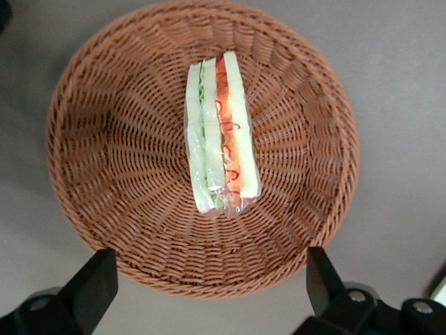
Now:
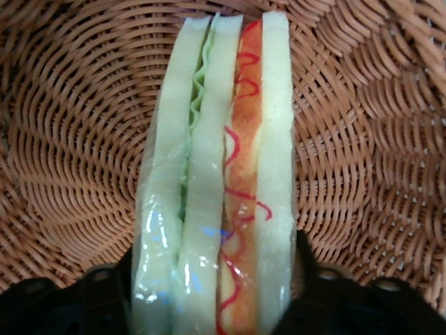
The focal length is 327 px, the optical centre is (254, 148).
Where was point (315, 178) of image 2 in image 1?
[275, 130]
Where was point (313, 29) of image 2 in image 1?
[250, 55]
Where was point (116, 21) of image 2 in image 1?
[156, 77]
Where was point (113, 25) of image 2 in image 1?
[155, 79]
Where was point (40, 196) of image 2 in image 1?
[129, 185]
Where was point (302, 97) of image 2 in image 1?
[254, 89]
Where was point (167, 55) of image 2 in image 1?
[184, 85]
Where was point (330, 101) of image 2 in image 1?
[269, 87]
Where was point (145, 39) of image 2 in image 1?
[171, 81]
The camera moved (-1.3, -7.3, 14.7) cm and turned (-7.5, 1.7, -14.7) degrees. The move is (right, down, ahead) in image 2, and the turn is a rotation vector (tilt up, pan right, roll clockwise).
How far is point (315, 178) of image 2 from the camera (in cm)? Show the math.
Same point in image 1: (275, 130)
Lens distortion: small
Without the rotation = (275, 130) rotated by (7.5, -1.7, 14.7) degrees = (275, 92)
Parallax in y = 92 - 178 = -86 px
Pixels from centre = 92 - 148 = -56 px
Depth = (focal length × move down - pixels from centre × move ahead) / parallax = (327 × (-7.3) - (-56) × 14.7) / (-86) = (-2387.1 - (-823.2)) / (-86) = -1563.9 / (-86) = 18.2 cm
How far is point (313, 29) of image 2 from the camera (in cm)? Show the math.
Same point in image 1: (250, 55)
Lens distortion: small
Without the rotation = (250, 55) rotated by (7.5, -1.7, 14.7) degrees = (270, 8)
Parallax in x = 270 - 313 = -43 px
Pixels from centre = 270 - 254 = 16 px
Depth = (focal length × move right - pixels from centre × move ahead) / parallax = (327 × (-1.3) - 16 × 14.7) / (-43) = (-425.1 - 235.2) / (-43) = -660.3 / (-43) = 15.4 cm
